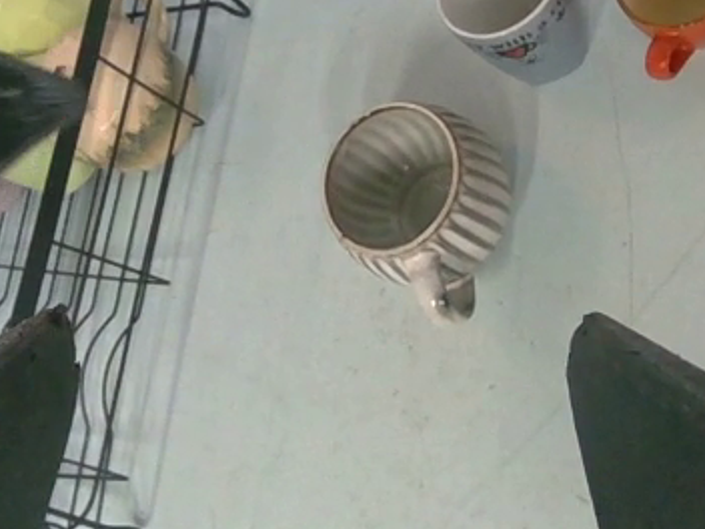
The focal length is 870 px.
(1) How far do you reckon the surface at (485, 311) is from the surface at (337, 423) in cm? Roughly is fine. Don't use digits.
Solution: twelve centimetres
(2) What's the range from the camera to the surface at (243, 243) in cm? Roughly is fine. Don't use digits.
Solution: sixty-one centimetres
(3) How far does the surface at (485, 311) lie from the point of view of this shot in cm? Roughly is fine. Don't use digits.
Solution: fifty centimetres
(4) The surface at (59, 403) and the surface at (197, 175): which of them is farther from the lens?
Solution: the surface at (197, 175)
(5) hey which is further back, the surface at (293, 447) or the surface at (679, 77)
Solution: the surface at (293, 447)
(6) Depth of the surface at (337, 423) from the viewer in cm? Roughly is fine. Don't use digits.
Solution: fifty-four centimetres
